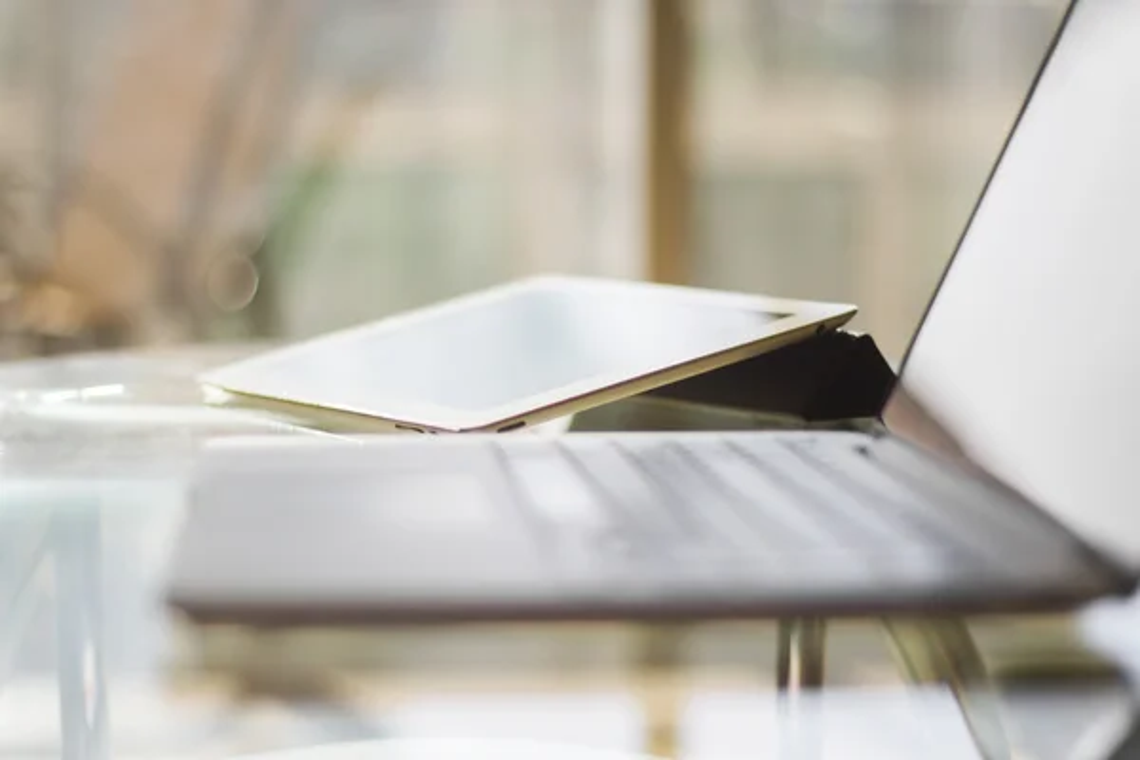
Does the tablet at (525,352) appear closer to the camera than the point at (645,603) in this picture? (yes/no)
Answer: No
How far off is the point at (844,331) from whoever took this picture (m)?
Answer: Maybe 0.759m.
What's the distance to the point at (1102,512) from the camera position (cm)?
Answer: That's 54.1cm.
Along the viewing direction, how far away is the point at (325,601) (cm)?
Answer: About 49.2cm from the camera.
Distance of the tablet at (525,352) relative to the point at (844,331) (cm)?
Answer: They're about 12.2cm apart.
